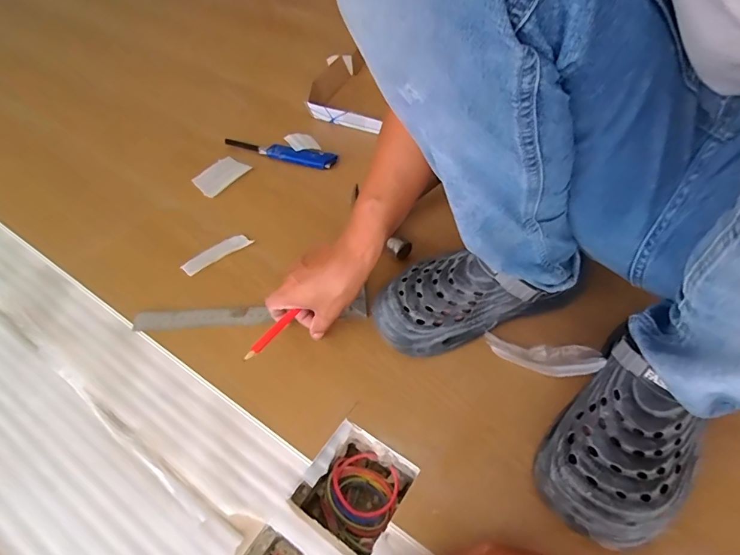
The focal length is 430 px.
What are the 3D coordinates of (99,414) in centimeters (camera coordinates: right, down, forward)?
(-29.2, 14.8, 46.6)

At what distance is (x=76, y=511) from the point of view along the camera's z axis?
0.42m

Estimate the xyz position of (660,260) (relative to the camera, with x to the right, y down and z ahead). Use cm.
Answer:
(26.2, -1.5, 38.8)

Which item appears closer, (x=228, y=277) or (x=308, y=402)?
(x=308, y=402)

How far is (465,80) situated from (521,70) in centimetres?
2.9

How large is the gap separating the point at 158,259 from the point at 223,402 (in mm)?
381

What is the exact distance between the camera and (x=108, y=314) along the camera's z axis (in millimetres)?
565

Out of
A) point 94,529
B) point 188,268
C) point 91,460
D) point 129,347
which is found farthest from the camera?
point 188,268

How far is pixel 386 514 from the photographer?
459mm

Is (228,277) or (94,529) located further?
(228,277)

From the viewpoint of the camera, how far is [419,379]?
545mm

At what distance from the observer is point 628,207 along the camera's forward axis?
361 mm

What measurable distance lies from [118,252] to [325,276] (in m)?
0.43

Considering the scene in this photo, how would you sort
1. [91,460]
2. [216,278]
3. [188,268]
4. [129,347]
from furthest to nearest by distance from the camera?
1. [216,278]
2. [188,268]
3. [129,347]
4. [91,460]

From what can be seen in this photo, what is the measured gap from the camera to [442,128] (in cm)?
28.3

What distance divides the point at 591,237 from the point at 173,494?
0.49 metres

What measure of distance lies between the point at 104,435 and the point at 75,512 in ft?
0.27

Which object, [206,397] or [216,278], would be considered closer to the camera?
[206,397]

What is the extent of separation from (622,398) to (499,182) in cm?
25.4

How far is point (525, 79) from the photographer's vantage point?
0.727ft

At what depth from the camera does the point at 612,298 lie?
56.7 cm

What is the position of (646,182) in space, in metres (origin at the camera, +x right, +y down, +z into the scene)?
(0.210, -0.073, 0.327)

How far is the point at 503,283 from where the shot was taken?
1.627 feet
